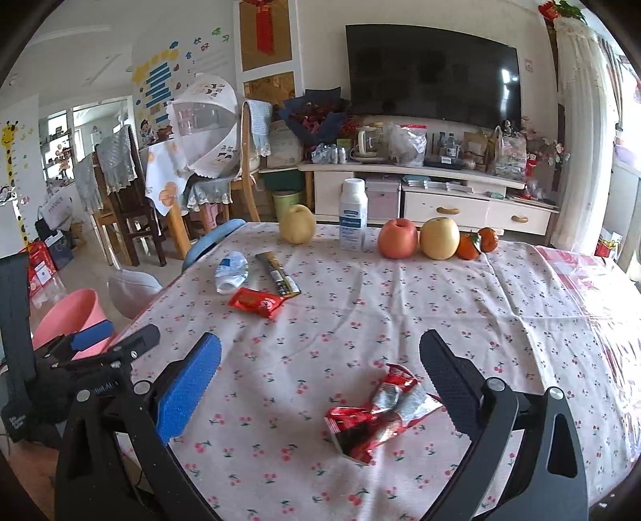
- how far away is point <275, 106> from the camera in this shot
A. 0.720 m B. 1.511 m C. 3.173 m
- B. 1.511 m
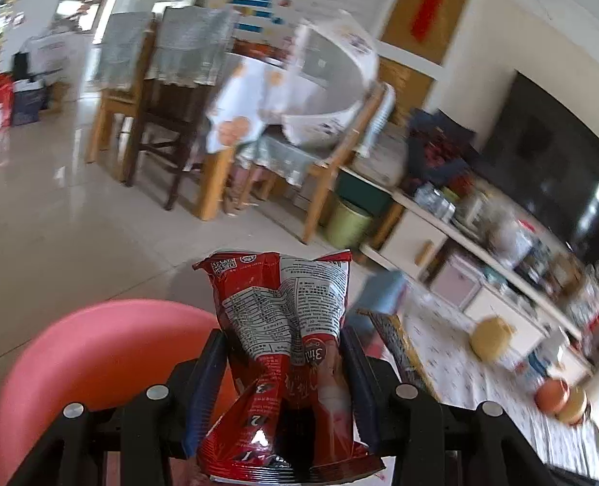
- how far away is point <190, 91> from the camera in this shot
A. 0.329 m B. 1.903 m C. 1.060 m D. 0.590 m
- C. 1.060 m
